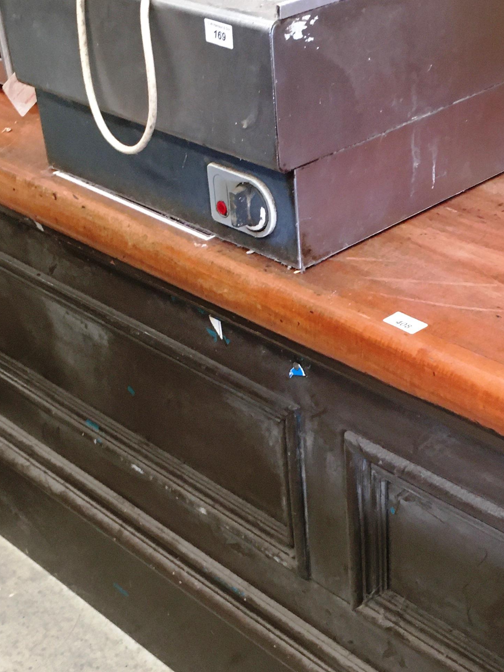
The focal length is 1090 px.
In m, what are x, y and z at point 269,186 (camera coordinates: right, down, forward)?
(0.02, -0.15, 1.08)

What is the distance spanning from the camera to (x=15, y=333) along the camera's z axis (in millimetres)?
1733

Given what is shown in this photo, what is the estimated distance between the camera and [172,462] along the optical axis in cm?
152

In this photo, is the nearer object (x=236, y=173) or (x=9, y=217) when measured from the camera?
(x=236, y=173)

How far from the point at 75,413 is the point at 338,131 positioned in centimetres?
79

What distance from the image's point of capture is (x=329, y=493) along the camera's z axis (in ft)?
4.07

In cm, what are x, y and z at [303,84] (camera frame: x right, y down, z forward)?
(5, -23, 100)

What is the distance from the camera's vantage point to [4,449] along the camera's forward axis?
1861mm

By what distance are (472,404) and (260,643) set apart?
0.66m

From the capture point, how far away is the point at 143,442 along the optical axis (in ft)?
5.14

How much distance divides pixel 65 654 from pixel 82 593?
0.44 feet

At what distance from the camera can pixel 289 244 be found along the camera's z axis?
109 centimetres

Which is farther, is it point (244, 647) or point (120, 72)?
point (244, 647)

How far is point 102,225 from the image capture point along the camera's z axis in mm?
1268

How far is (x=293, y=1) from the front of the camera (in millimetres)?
968

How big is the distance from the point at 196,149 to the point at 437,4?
0.28m

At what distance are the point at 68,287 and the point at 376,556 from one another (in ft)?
1.91

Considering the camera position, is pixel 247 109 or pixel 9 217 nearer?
pixel 247 109

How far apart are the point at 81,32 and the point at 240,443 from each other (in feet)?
1.70

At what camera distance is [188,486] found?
59.3 inches

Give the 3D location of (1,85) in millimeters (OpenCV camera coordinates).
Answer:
(-371, -371, 1667)
